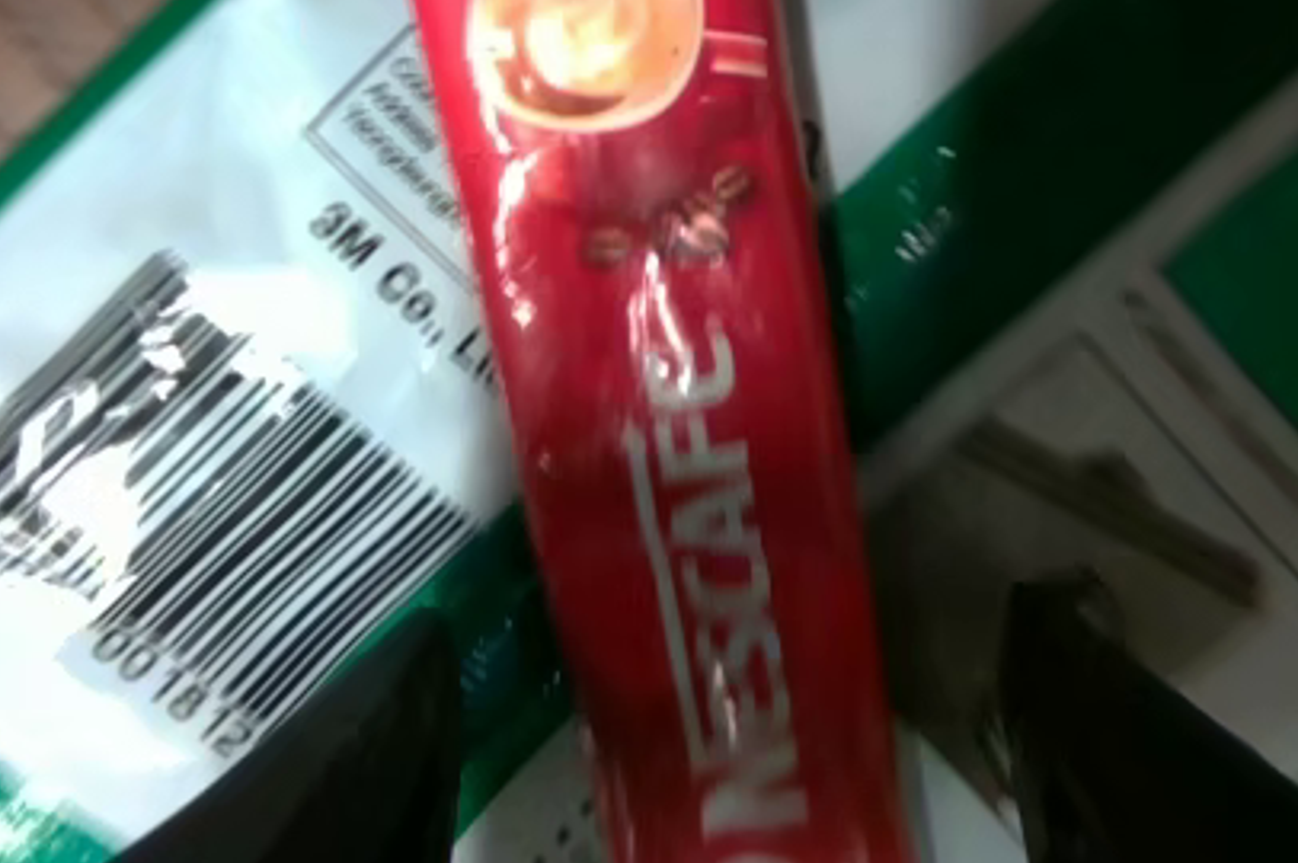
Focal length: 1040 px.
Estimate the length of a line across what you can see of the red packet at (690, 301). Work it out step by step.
Actual size: about 2.7 cm
Edges: (491, 337), (819, 279)
Size in the image = sqrt((819 - 491)^2 + (337 - 279)^2) = 333 px
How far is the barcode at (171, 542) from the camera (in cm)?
9.3
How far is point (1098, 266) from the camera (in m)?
0.09
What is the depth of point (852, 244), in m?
0.09
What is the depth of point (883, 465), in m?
0.10
